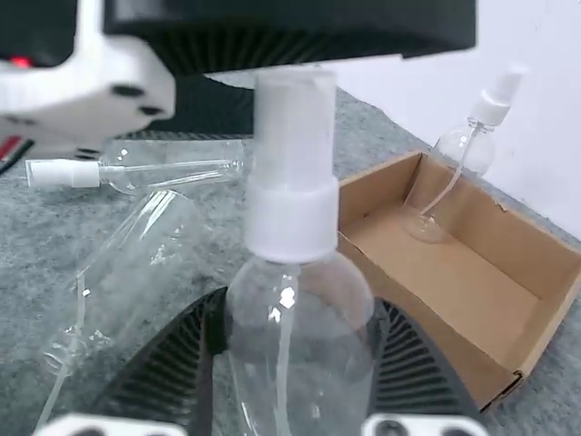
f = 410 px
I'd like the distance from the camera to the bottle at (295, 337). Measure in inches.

Around 4.4 inches

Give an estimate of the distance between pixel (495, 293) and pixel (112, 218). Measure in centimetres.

Around 29.1 centimetres

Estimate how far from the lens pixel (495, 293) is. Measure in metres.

Around 0.323 metres

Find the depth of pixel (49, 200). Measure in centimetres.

Around 28.0 centimetres

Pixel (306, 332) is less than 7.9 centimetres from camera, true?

Nope

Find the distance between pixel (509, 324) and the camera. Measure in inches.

Around 11.8 inches

